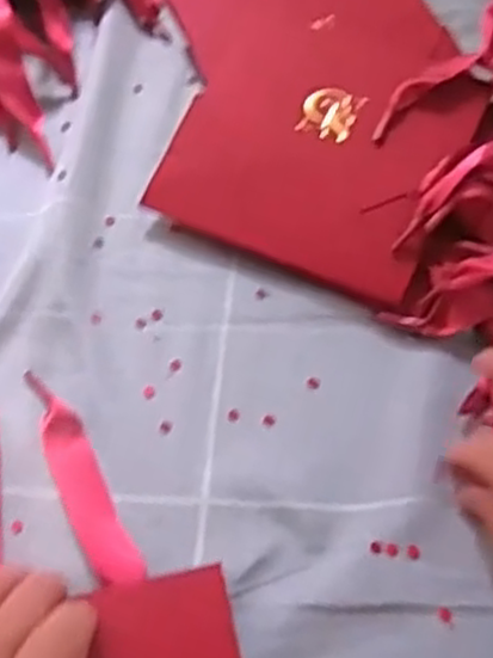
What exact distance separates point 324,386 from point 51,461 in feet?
0.423

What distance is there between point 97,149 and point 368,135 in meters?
0.144

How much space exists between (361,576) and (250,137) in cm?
22.6

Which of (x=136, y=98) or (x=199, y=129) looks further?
(x=136, y=98)

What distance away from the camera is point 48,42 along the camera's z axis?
49.0cm

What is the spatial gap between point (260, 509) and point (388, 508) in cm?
5.3

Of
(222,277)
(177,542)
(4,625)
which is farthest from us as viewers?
(222,277)

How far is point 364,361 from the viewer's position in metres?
0.401

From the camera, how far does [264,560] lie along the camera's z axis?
0.348 metres

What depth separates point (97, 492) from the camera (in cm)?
36.2

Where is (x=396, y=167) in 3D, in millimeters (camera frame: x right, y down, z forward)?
(74, -80, 429)

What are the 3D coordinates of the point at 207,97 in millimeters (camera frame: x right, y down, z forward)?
(-22, -124, 452)

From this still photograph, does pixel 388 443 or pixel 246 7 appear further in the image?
pixel 246 7

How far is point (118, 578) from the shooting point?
335 millimetres

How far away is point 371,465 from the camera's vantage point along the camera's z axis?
1.218 ft

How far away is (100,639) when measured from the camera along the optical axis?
320 mm

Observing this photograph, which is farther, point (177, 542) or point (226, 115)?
point (226, 115)

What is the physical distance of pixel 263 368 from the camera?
39.7 cm

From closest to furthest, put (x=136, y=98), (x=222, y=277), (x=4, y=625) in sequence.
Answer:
(x=4, y=625) < (x=222, y=277) < (x=136, y=98)

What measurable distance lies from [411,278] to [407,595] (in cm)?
14.5

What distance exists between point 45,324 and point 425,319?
0.591 feet

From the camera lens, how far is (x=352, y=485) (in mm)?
365

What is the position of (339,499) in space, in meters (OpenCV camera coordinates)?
(0.039, 0.072, 0.361)
